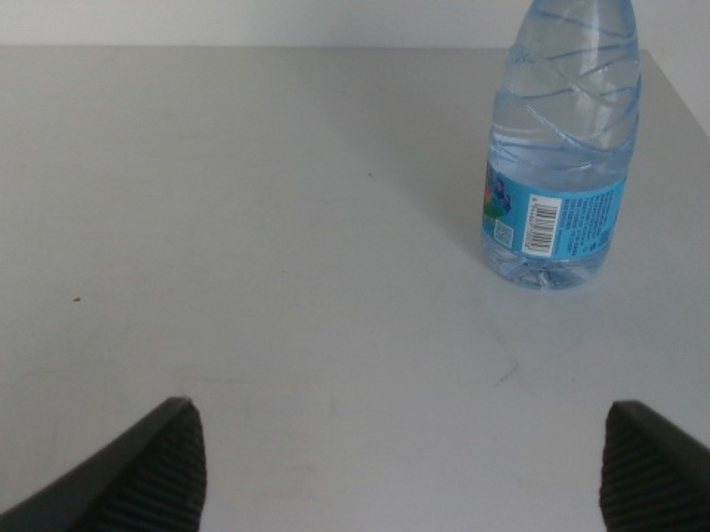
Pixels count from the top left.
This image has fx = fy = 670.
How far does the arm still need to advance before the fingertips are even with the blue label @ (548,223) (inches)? 7.7 in
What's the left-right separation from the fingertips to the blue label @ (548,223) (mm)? 74 mm to the right
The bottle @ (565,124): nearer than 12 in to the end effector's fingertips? yes
